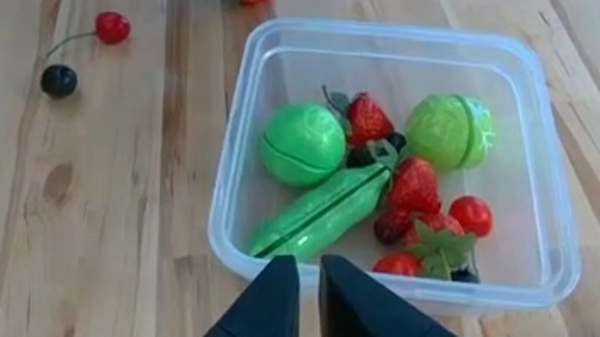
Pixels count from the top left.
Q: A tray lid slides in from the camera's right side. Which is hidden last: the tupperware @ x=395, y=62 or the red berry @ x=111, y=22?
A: the red berry
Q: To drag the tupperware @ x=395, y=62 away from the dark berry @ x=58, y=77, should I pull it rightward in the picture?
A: yes
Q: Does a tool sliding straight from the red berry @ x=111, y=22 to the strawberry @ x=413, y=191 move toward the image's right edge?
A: yes
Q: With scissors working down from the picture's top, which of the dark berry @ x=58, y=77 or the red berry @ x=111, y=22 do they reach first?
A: the red berry
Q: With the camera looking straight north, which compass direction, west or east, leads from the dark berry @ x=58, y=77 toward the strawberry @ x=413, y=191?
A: east
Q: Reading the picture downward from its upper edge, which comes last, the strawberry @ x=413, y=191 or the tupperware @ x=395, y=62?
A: the strawberry
